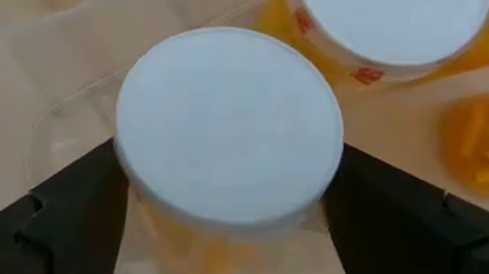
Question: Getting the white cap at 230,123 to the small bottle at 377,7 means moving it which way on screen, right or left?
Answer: right

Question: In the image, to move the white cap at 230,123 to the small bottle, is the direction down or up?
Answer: up

